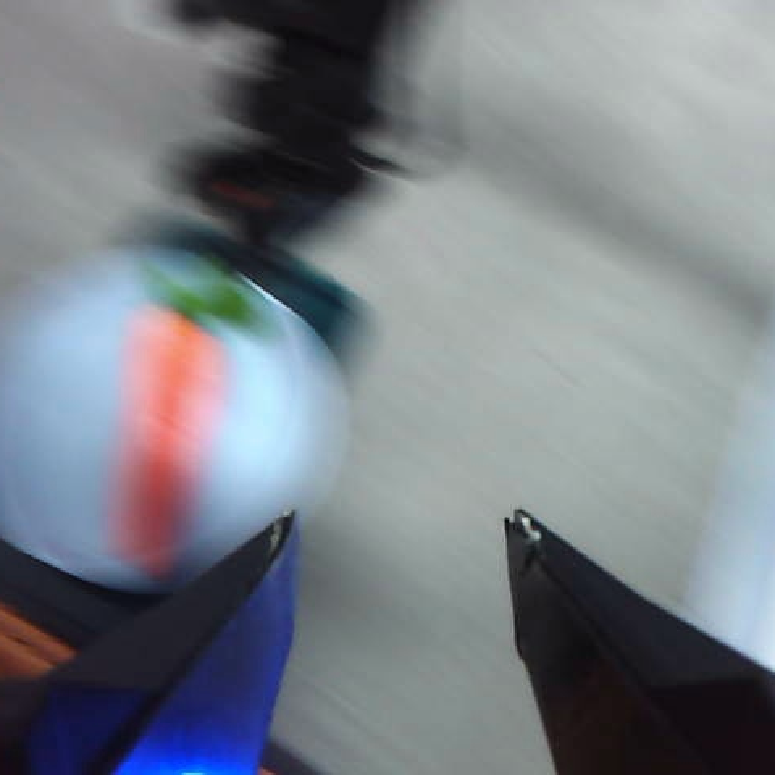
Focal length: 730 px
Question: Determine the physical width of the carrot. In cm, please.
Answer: 5.2 cm

